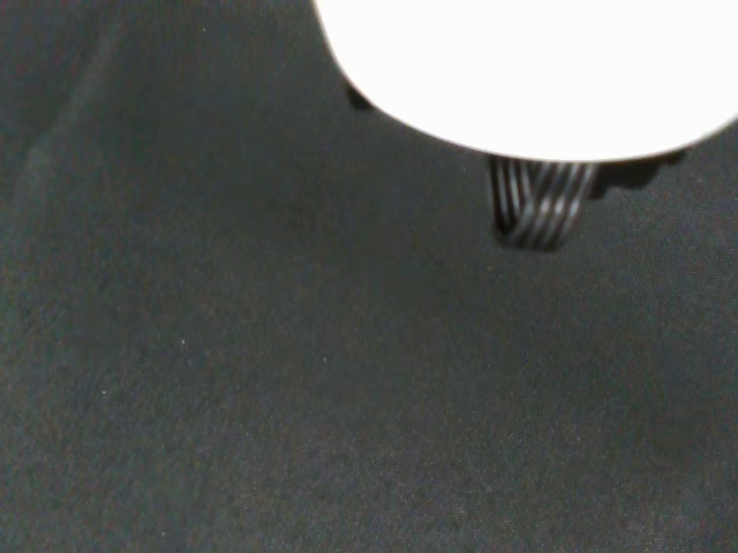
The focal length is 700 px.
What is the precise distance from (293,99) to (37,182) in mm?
86

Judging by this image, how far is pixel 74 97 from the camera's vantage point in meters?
0.226

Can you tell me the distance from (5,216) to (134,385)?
0.069 meters

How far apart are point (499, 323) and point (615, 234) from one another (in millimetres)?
41

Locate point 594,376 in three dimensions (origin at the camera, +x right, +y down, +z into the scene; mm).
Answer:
(62, 28, 199)

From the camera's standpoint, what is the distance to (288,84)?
21.7cm

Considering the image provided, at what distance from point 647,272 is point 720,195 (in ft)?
0.096

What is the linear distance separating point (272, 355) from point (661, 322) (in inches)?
4.39

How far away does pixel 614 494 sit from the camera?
0.195 meters

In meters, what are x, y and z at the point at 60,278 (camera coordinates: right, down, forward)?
(-0.097, 0.000, 0.222)

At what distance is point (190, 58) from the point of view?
0.728 feet

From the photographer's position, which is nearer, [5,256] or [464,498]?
[464,498]

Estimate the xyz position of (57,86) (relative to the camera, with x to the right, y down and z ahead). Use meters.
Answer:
(-0.101, -0.061, 0.227)

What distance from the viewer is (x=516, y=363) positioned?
0.202 meters

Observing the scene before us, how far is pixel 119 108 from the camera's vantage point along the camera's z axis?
0.224 meters

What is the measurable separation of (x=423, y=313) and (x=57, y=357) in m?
0.114

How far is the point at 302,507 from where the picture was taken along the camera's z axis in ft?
0.675

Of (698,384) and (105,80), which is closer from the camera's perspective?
(698,384)

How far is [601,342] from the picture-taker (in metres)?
0.199

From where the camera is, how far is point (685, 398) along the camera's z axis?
19.5cm
